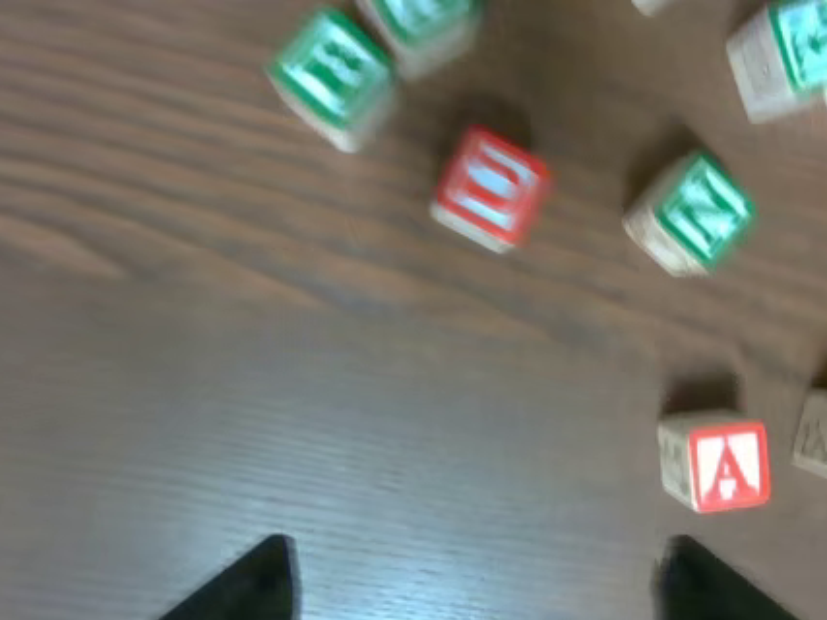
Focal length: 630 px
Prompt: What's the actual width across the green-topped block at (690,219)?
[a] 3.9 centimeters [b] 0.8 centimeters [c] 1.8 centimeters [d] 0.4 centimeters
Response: a

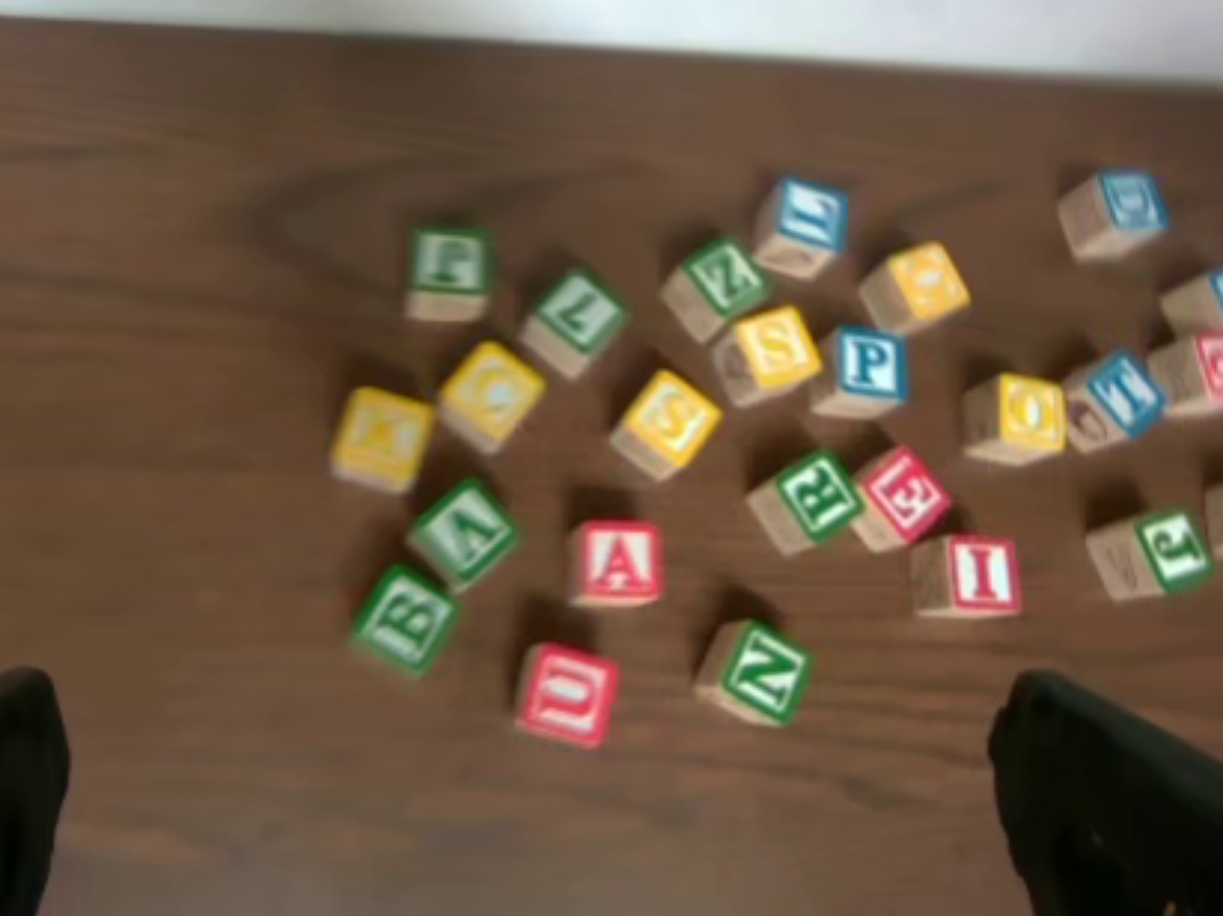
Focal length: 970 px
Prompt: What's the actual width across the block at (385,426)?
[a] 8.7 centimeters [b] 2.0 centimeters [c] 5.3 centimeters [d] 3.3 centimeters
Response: d

